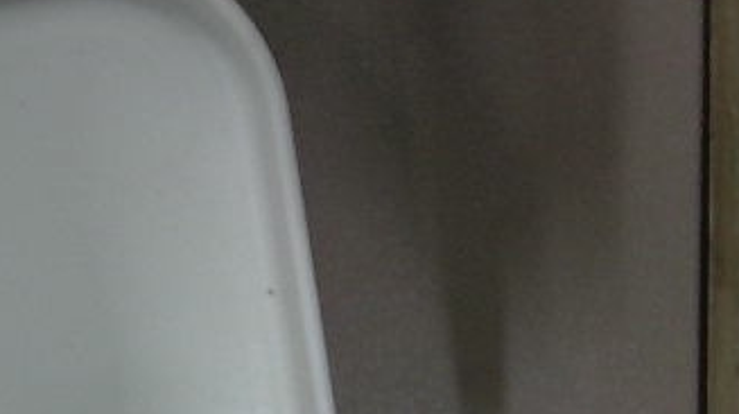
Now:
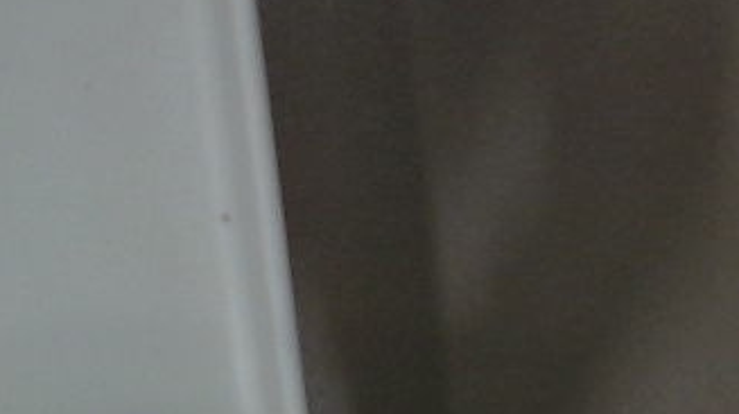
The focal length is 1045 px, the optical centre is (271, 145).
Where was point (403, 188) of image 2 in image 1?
[410, 263]
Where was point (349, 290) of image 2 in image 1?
[370, 346]
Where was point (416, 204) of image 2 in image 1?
[421, 276]
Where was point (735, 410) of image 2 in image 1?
out of view
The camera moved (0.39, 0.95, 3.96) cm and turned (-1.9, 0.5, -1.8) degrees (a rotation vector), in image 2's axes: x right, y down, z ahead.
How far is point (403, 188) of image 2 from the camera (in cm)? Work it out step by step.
Same point in image 1: (410, 263)
Lens distortion: small
With the camera's turn undone = (410, 263) rotated by (1.9, -0.5, 1.8) degrees = (397, 232)
Shift in y = 232 - 188 = 44 px
Pixels from centre = 232 - 145 = 87 px
Depth = (focal length · move down - pixels from centre · move ahead) / shift = (1045 · 0.95 - 87 · 3.96) / 44 = (992.75 - 344.52) / 44 = 648.23 / 44 = 14.7 cm
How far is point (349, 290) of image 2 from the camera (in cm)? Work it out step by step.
Same point in image 1: (370, 346)
Lens distortion: small
With the camera's turn undone = (370, 346) rotated by (1.9, -0.5, 1.8) degrees = (354, 313)
Shift in y = 313 - 290 = 23 px
Pixels from centre = 313 - 145 = 168 px
Depth = (focal length · move down - pixels from centre · move ahead) / shift = (1045 · 0.95 - 168 · 3.96) / 23 = (992.75 - 665.28) / 23 = 327.47 / 23 = 14.2 cm
